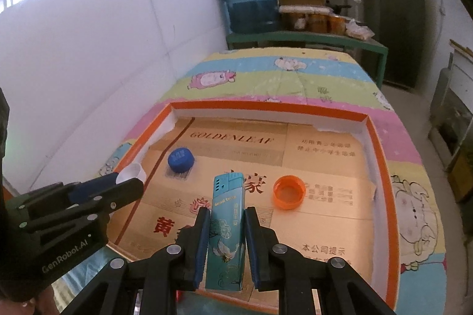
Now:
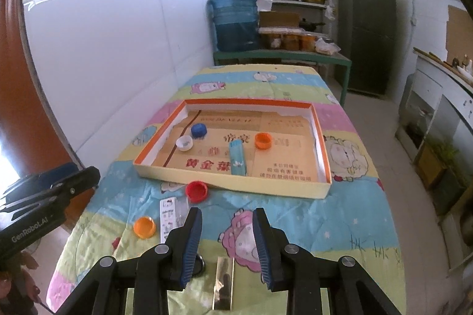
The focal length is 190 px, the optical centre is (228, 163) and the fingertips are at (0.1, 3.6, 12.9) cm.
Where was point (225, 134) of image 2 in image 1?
[223, 170]
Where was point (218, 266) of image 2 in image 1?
out of view
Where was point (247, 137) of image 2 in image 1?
[261, 180]
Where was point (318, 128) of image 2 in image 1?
[383, 165]
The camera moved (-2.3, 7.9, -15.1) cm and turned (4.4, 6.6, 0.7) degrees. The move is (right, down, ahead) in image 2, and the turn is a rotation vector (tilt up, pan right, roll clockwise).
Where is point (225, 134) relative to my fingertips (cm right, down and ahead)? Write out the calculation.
Same point in image 1: (223, 170)
Lens distortion: small
Corrected for the turn = (223, 170) rotated by (-4.4, -6.6, -0.7) degrees = (201, 185)
Shift in y = 185 - 134 = 51 px
Pixels from centre = 185 - 163 = 22 px
Depth = (focal length * move down - pixels from centre * move ahead) / shift = (190 * 7.9 - 22 * (-15.1)) / 51 = (1501 - (-332.2)) / 51 = 1833.2 / 51 = 35.9 cm
Right of the camera = (x - centre x) * depth / focal length = (225 - 228) * 35.9 / 190 = -0.6 cm
Down from the camera = (y - centre y) * depth / focal length = (134 - 163) * 35.9 / 190 = -5.5 cm
Offset = (right, down, depth) - fingertips = (-0.6, -5.5, 35.9) - (0.1, 3.6, 12.9) = (-0.7, -9.1, 23.0) cm
Between the fingers? no
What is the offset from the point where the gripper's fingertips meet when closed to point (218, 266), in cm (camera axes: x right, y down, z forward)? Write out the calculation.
Same point in image 1: out of view, so can't triangulate
Estimated depth ≈ 17.5 cm
Right of the camera ≈ -1.0 cm
Down from the camera ≈ 10.6 cm
Offset = (right, down, depth) - fingertips = (-1.0, 10.6, 17.5) - (0.1, 3.6, 12.9) = (-1.1, 7.0, 4.6) cm
Between the fingers? no
